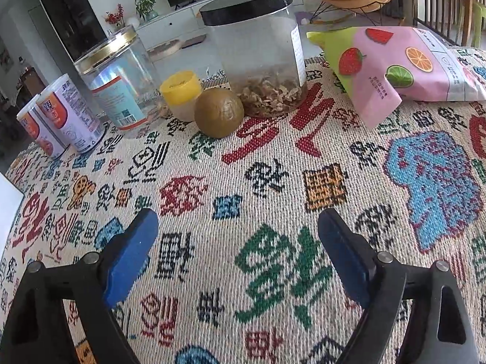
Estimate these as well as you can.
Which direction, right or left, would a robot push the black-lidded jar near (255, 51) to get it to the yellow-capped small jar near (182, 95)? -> left
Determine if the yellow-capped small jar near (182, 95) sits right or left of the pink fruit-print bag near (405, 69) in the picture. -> left
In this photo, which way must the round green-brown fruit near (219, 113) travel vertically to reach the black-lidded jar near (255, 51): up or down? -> up
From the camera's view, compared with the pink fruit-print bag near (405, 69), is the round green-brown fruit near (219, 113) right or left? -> left
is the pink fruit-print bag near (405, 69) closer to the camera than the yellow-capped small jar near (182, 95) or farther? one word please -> closer
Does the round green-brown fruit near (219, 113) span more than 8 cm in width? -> no
